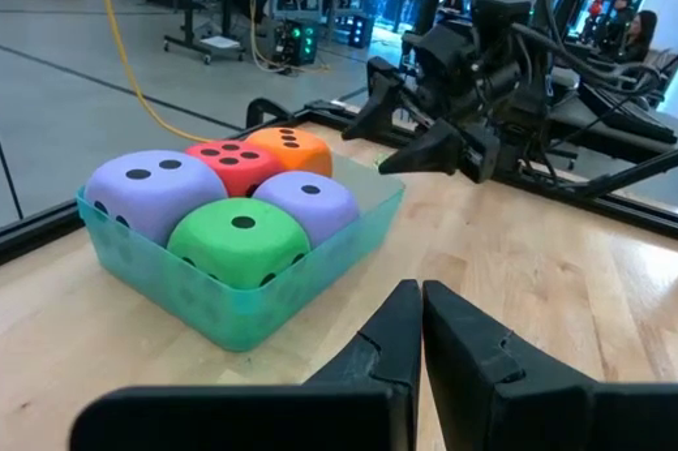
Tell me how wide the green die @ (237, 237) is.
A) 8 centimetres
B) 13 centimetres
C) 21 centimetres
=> A)
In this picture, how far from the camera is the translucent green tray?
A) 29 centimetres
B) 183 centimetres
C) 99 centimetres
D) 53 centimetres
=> A)
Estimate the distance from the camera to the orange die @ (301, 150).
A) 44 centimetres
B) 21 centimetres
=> A)
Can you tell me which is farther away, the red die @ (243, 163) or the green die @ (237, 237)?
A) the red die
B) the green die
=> A)
